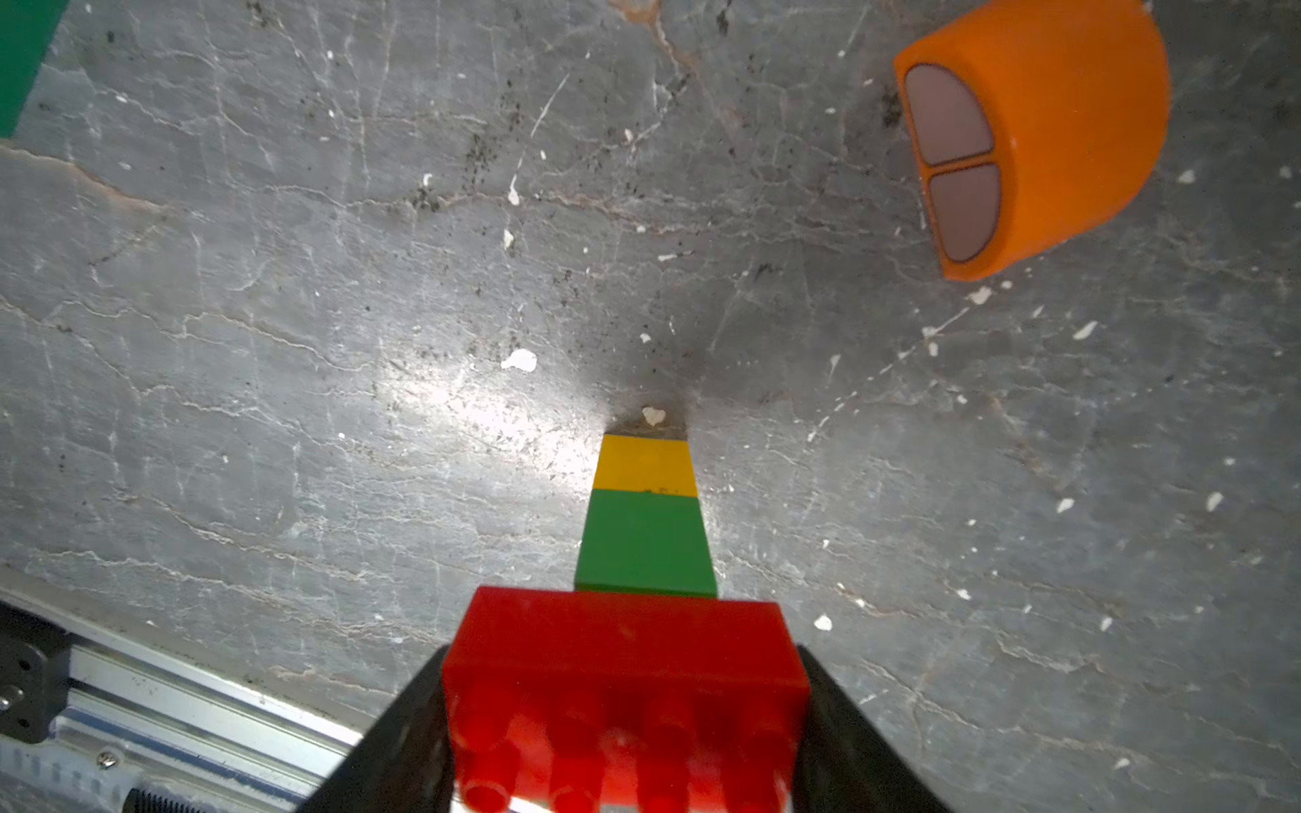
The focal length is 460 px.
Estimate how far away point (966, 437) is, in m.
0.164
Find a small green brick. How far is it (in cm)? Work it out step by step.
Position in the image: (644, 551)
Edge pixels: (582, 539), (707, 546)
Size in the image = sqrt((707 - 582)**2 + (546 - 539)**2) = 125 px
Real size ~ 3.1 cm
Distance from the camera = focal length * real size / size in the image = 460 * 3.1 / 125 = 11.4 cm
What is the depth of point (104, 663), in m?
0.224
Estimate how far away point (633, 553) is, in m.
0.110
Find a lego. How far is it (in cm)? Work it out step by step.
Position in the image: (639, 701)
Edge pixels: (446, 699), (808, 699)
Size in the image = 808 - 446 = 362 px
Real size ~ 6.3 cm
Distance from the camera = focal length * real size / size in the image = 460 * 6.3 / 362 = 8.0 cm
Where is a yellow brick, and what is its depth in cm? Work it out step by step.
Position in the image: (644, 464)
Edge pixels: (598, 461), (693, 469)
Size in the image = sqrt((693 - 598)**2 + (469 - 461)**2) = 95 px
Real size ~ 3.1 cm
Distance from the camera = focal length * real size / size in the image = 460 * 3.1 / 95 = 15.0 cm
